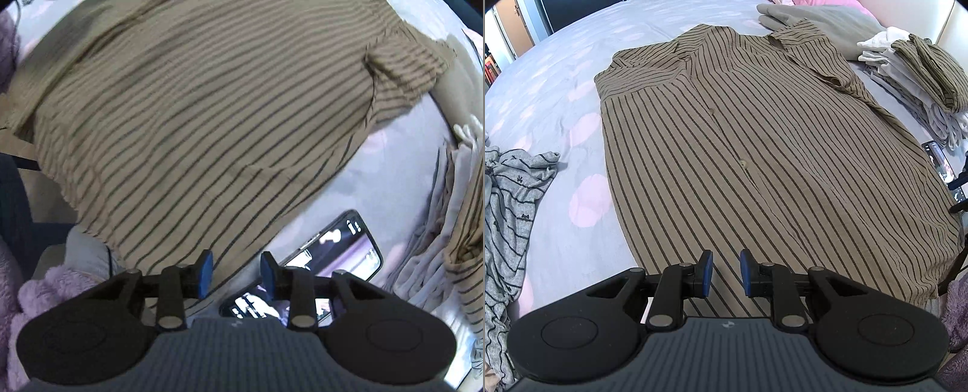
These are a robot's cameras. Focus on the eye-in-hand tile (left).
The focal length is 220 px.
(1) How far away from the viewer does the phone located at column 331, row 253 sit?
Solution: About 19.1 cm.
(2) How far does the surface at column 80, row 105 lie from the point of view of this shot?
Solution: About 17.1 cm.
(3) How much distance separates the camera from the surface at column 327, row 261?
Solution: About 19.0 cm.
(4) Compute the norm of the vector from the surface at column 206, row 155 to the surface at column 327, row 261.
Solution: About 14.0 cm.
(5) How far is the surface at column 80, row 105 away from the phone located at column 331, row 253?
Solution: About 28.5 cm.
